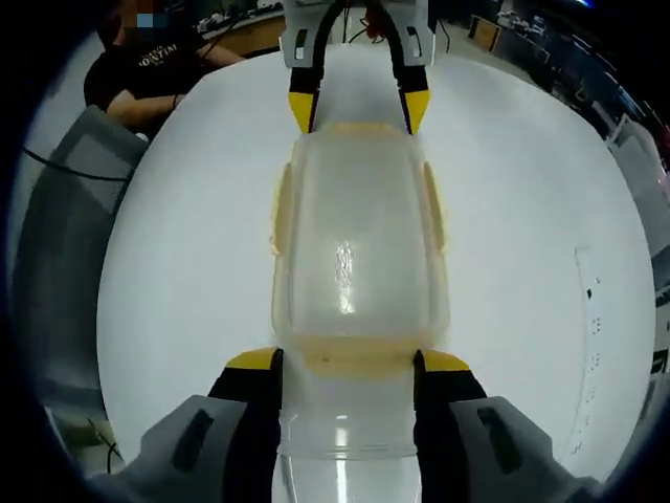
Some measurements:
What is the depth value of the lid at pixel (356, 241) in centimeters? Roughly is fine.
In this image, the depth of the lid at pixel (356, 241) is roughly 14 cm.
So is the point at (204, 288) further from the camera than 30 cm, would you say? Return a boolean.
False
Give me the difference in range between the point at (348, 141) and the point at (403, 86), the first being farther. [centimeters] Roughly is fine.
Relative to the point at (403, 86), the point at (348, 141) is further back by 4 cm.
